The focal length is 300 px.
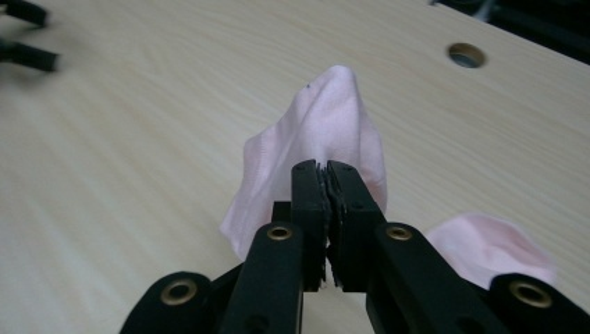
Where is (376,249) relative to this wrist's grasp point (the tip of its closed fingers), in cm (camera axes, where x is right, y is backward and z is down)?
(1.1, 4.0, 1.1)

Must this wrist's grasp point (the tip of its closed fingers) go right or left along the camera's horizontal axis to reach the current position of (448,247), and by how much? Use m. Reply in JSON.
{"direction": "right", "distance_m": 0.120}

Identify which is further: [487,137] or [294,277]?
[487,137]

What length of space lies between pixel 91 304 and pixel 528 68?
51.3cm

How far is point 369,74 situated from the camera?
355 mm

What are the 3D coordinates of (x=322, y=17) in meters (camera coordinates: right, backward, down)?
(0.039, -0.410, -0.205)

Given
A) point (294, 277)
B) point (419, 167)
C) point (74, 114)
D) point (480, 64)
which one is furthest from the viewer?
point (480, 64)

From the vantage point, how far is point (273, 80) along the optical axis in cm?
34.5

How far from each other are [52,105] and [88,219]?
0.15 m

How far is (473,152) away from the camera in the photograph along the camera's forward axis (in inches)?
11.86

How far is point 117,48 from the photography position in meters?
0.37

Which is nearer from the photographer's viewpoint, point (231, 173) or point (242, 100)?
point (231, 173)

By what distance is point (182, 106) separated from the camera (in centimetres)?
32.1

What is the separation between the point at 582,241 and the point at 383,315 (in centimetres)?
29.5

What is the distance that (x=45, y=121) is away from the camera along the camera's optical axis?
12.06 inches

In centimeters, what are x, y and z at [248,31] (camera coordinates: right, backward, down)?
(-5.9, -39.0, -17.7)

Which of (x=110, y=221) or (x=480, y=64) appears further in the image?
(x=480, y=64)

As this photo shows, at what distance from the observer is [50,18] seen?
15.54 inches

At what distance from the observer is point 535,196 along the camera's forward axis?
27.8cm

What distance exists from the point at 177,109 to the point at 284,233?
284mm

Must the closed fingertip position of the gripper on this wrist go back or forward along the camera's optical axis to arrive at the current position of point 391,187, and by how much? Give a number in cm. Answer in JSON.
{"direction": "forward", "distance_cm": 16.5}

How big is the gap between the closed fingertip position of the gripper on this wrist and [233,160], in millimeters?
188

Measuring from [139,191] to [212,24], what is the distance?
0.25m

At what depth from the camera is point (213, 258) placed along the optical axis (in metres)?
0.24

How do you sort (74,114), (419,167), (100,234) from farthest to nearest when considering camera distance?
(74,114) → (419,167) → (100,234)

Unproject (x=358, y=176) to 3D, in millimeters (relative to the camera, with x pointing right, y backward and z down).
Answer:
(20, -94, 3)

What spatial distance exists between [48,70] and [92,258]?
239 millimetres
